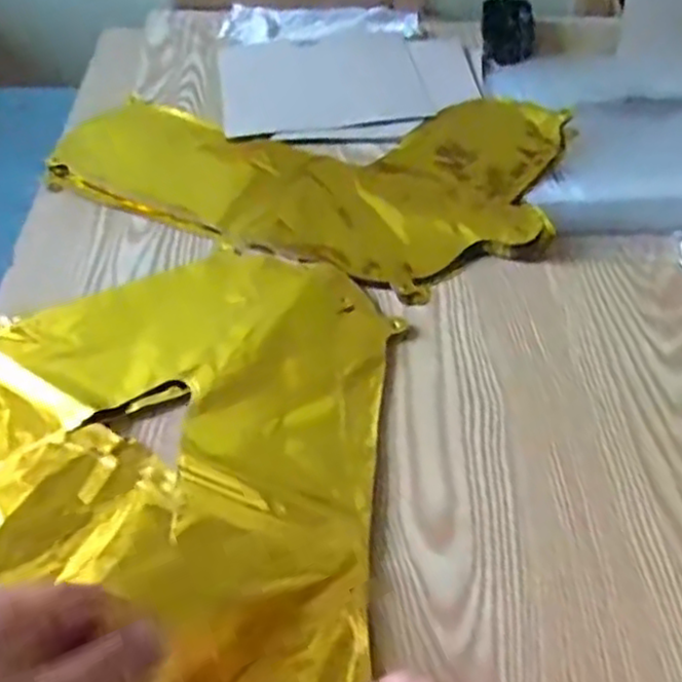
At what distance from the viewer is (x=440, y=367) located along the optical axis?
481 millimetres

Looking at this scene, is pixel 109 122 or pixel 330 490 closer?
pixel 330 490

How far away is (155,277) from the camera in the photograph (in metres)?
0.538

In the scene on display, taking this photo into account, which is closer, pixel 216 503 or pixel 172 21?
pixel 216 503

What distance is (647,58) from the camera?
79.0 cm

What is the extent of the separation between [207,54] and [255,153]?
189mm

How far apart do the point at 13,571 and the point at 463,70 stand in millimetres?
598

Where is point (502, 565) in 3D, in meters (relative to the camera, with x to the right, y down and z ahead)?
(0.087, 0.121, 0.389)

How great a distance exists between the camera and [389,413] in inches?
17.81

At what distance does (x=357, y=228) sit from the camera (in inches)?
22.73

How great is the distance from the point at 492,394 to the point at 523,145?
0.260 m

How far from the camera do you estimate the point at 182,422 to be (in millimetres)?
438

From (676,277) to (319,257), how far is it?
26.5cm

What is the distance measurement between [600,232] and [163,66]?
0.472 m

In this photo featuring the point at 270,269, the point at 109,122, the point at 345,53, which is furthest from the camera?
the point at 345,53

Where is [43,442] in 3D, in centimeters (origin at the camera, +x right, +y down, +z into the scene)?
(-17.5, 5.9, 42.5)

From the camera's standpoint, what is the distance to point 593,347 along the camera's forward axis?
0.492 meters

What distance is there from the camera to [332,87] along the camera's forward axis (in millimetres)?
716

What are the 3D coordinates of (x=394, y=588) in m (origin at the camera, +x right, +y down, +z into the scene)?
(0.028, 0.127, 0.372)

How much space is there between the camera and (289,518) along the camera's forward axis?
394 mm

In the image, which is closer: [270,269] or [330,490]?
[330,490]

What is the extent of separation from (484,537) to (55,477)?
0.243 m

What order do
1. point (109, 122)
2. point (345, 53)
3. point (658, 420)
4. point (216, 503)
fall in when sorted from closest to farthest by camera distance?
point (216, 503)
point (658, 420)
point (109, 122)
point (345, 53)
